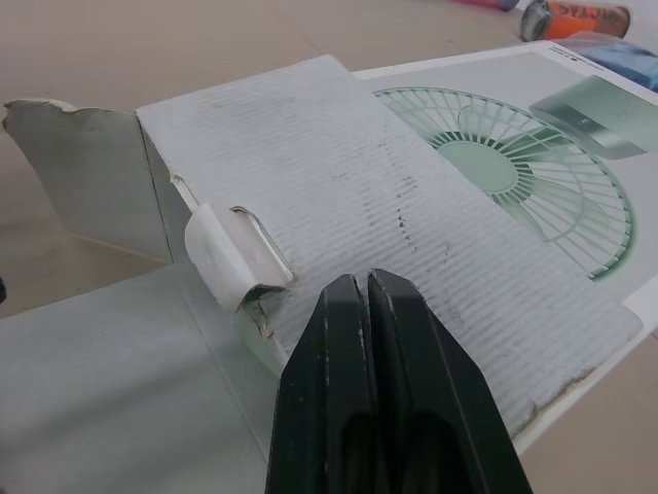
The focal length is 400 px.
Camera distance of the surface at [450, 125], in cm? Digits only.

16.5

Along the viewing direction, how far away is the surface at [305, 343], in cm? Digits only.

7.6

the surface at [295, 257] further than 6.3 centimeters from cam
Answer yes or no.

yes

